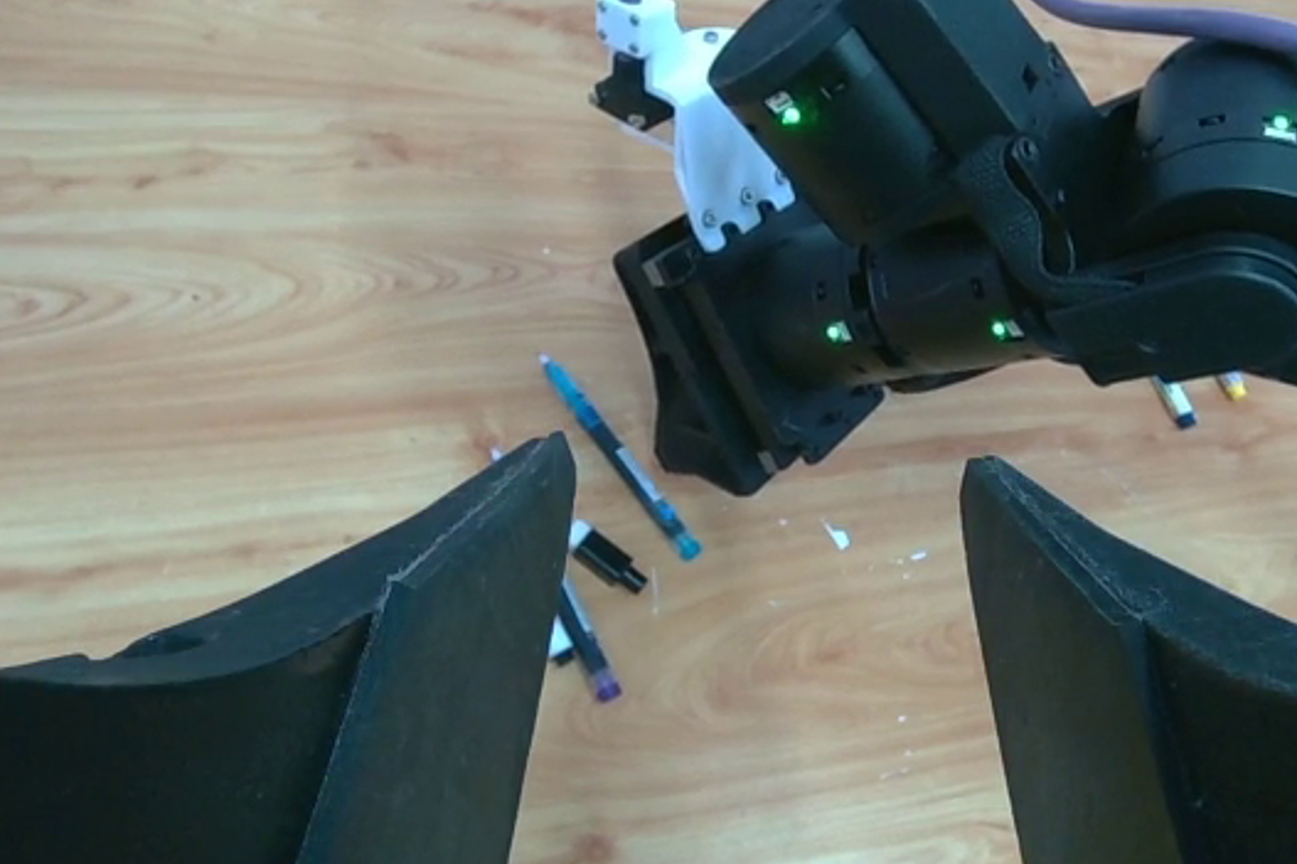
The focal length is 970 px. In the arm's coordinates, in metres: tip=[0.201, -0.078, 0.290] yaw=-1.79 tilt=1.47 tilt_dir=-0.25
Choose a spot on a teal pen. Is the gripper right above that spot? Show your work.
Teal pen: at (623, 464)
Going straight down, the gripper lands at: (556, 776)
Error right in the image ~ 0.011 m
Error up in the image ~ 0.134 m
Image right, in the arm's axes = (cos(yaw), sin(yaw)) = (cos(-1.79), sin(-1.79)) = (-0.217, -0.976)
Image up, in the arm's axes = (-sin(yaw), cos(yaw)) = (0.976, -0.217)
Move = error right * image right + error up * image up = 0.011 * (-0.217, -0.976) + 0.134 * (0.976, -0.217) = (0.128, -0.040) m
Goal = tip + move = (0.201, -0.078) + (0.128, -0.040) = (0.329, -0.118) m
Distance to move = sqrt(0.128**2 + (-0.040)**2) = 0.134 m
Lined up (within 0.02 m)? 0.134 >= 0.02, so no
